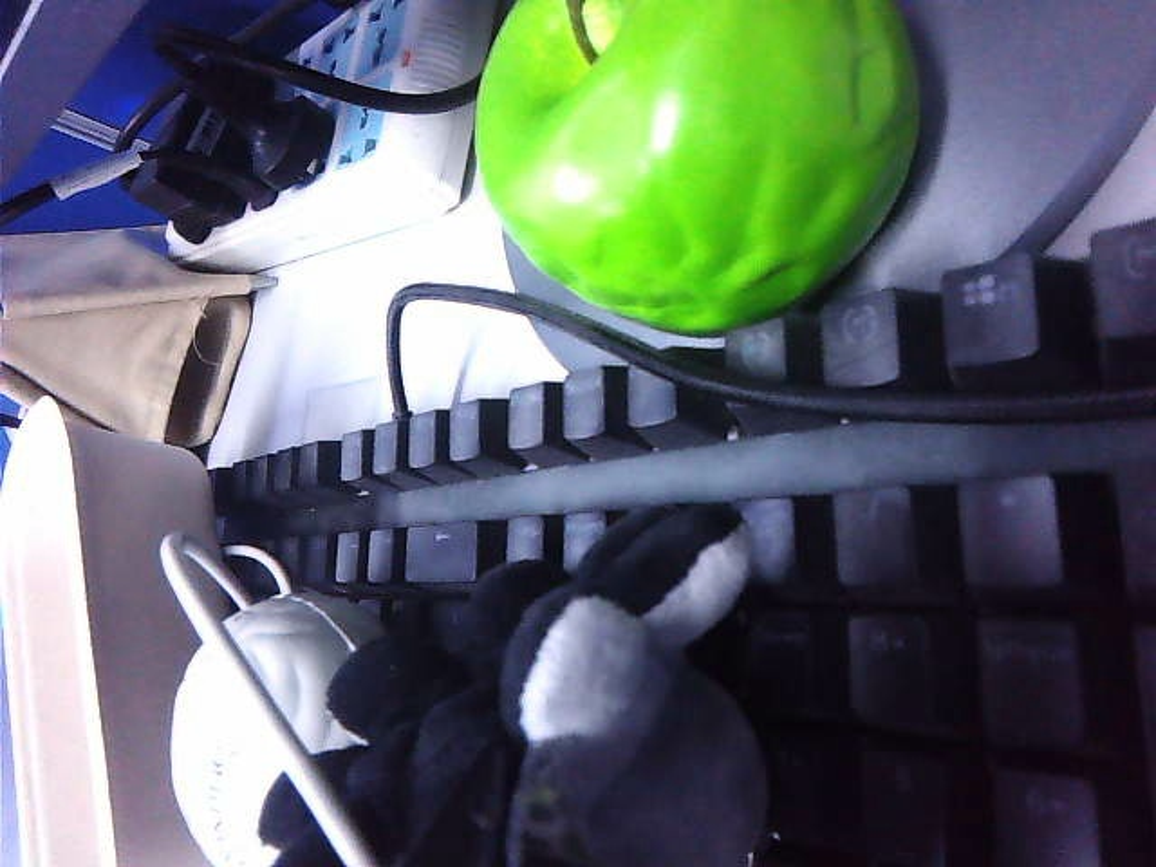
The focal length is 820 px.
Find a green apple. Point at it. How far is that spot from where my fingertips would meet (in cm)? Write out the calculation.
Where the fingertips would meet: pixel (511, 750), depth ≈ 9.6 cm
Green apple: pixel (692, 167), depth ≈ 12.5 cm
Forward = object depth - fingertip depth = 12.5 - 9.6 = 2.9 cm
Right of the fingertips ≈ 2.5 cm
Down from the fingertips ≈ -7.7 cm
Straight-line distance = sqrt(forward^2 + right^2 + down^2) = sqrt(2.9^2 + 2.5^2 + (-7.7)^2) = 8.6 cm
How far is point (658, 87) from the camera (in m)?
0.123
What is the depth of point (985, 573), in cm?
11.0
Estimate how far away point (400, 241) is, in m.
0.349
